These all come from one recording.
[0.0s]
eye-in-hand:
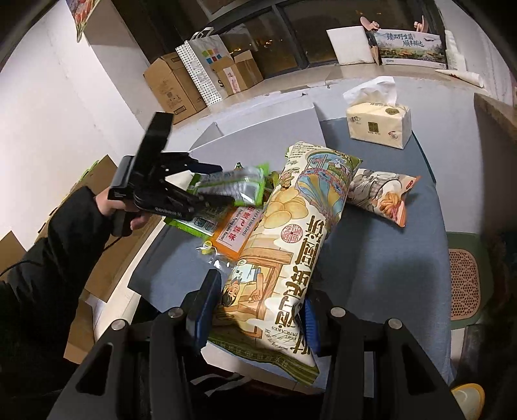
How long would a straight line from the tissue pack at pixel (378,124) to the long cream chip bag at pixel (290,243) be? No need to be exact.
Somewhere around 38 centimeters.
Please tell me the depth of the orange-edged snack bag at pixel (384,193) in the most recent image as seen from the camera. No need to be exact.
The camera is 20 centimeters from the orange-edged snack bag at pixel (384,193) in the most recent image.
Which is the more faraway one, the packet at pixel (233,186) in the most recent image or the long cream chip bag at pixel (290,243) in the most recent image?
The packet is farther.
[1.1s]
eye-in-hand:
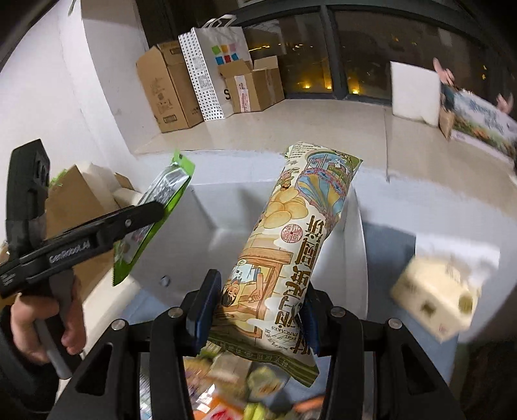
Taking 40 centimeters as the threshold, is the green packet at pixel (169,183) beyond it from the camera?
No
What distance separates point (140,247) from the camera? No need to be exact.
Point (140,247) sits about 16 centimeters away.
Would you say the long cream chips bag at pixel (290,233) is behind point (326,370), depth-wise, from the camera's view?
No
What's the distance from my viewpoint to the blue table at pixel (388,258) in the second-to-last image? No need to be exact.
Maybe 20 centimeters.
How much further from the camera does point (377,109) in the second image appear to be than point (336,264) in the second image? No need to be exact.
19 centimeters.
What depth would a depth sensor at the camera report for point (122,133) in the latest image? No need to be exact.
64 centimeters from the camera.
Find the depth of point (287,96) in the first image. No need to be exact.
Estimated at 46 centimeters.
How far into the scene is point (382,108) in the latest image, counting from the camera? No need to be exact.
Its depth is about 50 centimeters.
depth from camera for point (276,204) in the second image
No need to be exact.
I'd estimate 12 centimeters.
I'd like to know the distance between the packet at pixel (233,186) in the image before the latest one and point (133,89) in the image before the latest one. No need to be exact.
About 103 centimeters.
